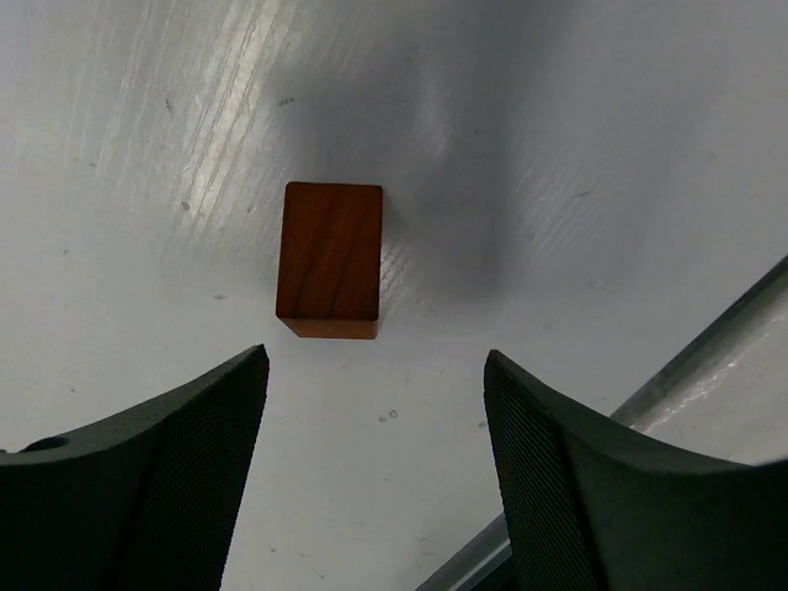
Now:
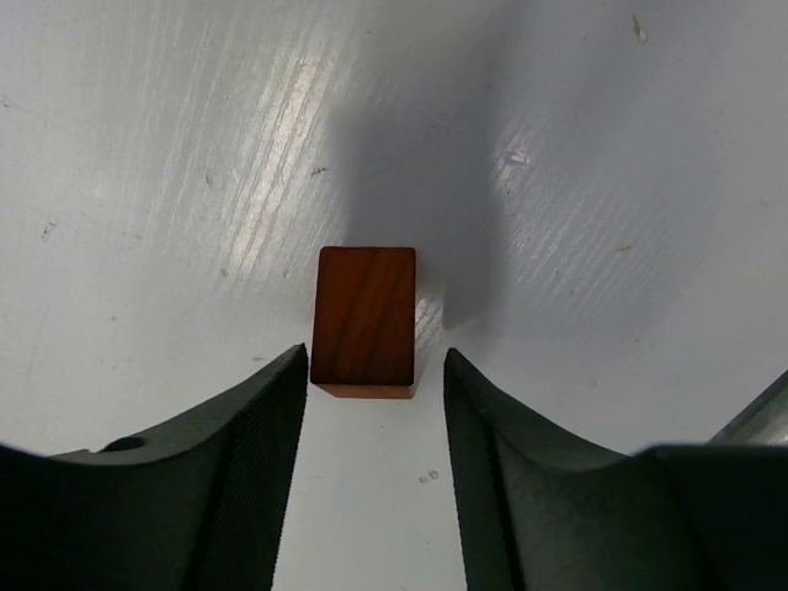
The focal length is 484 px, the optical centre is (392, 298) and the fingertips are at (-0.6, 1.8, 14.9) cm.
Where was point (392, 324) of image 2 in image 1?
[358, 260]
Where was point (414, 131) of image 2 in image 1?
[385, 63]
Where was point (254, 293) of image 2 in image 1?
[217, 228]
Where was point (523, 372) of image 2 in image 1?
[481, 315]
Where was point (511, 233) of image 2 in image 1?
[477, 175]
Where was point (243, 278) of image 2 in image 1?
[205, 212]
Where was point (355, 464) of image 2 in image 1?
[317, 404]
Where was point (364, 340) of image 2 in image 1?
[331, 275]
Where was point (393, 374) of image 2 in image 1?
[359, 310]
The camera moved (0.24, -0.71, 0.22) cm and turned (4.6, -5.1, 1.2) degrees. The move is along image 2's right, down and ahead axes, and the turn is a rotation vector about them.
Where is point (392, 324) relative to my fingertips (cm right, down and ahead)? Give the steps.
In image 1: (358, 260)
Lens distortion: small
With the camera's turn undone = (358, 260) rotated by (-4.6, 5.1, -1.2) degrees = (401, 299)
Disparity in y = 299 - 324 = -25 px
Pixels from centre = 299 - 298 = 1 px
Depth = (focal length * move down - pixels from centre * move ahead) / disparity = (484 * (-0.71) - 1 * 0.22) / (-25) = (-343.64 - 0.22) / (-25) = -343.86 / (-25) = 13.8 cm
Right of the camera = (x - centre x) * depth / focal length = (392 - 392) * 13.8 / 484 = 0.0 cm
Down from the camera = (y - centre y) * depth / focal length = (324 - 298) * 13.8 / 484 = 0.7 cm
From the fingertips = (right, down, depth) - fingertips = (0.0, 0.7, 13.8) - (-0.6, 1.8, 14.9) = (0.6, -1.1, -1.1) cm
Between the fingers? maybe
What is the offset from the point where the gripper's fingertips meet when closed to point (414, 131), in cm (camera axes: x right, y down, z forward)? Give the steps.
In image 1: (385, 63)
Lens distortion: small
With the camera's turn undone = (385, 63) rotated by (-4.6, 5.1, -1.2) degrees = (423, 109)
Disparity in y = 109 - 131 = -22 px
Pixels from centre = 109 - 298 = -189 px
Depth = (focal length * move down - pixels from centre * move ahead) / disparity = (484 * (-0.71) - (-189) * 0.22) / (-22) = (-343.64 - (-41.58)) / (-22) = -302.06 / (-22) = 13.7 cm
Right of the camera = (x - centre x) * depth / focal length = (414 - 392) * 13.7 / 484 = 0.6 cm
Down from the camera = (y - centre y) * depth / focal length = (131 - 298) * 13.7 / 484 = -4.7 cm
From the fingertips = (right, down, depth) - fingertips = (0.6, -4.7, 13.7) - (-0.6, 1.8, 14.9) = (1.2, -6.5, -1.2) cm
Between the fingers? no
